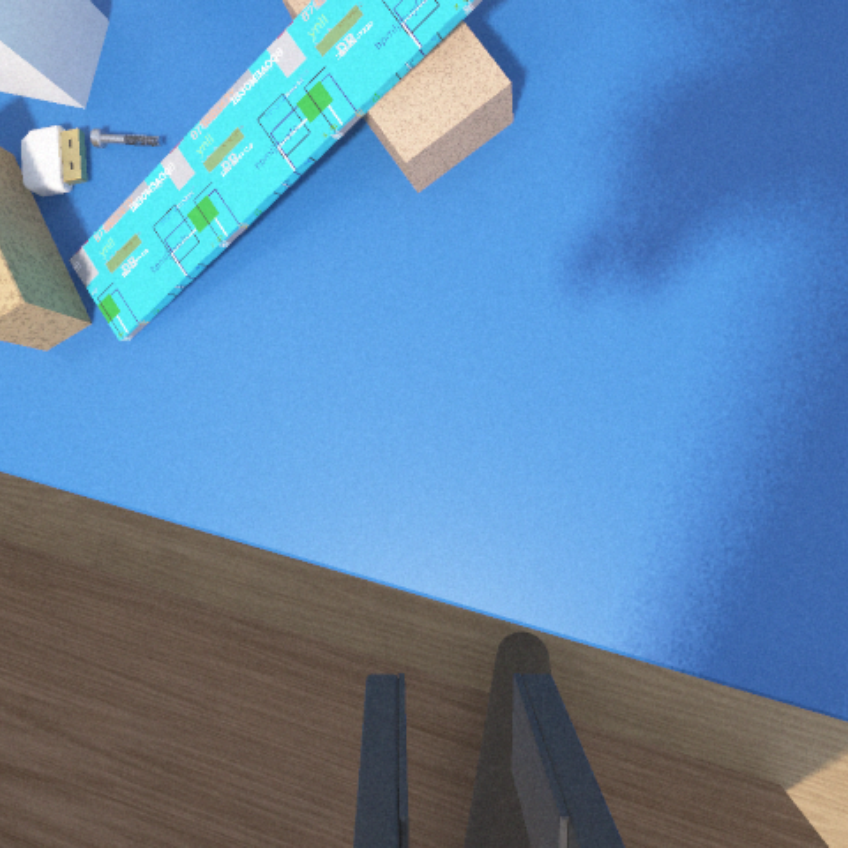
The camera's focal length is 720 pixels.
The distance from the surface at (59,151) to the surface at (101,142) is 2.2 centimeters.
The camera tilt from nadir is 9 degrees.
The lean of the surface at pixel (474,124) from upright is 1 degree.
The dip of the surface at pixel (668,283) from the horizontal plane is 0 degrees.
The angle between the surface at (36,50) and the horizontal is 90 degrees.
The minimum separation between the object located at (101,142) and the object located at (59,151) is 0.6 centimeters.
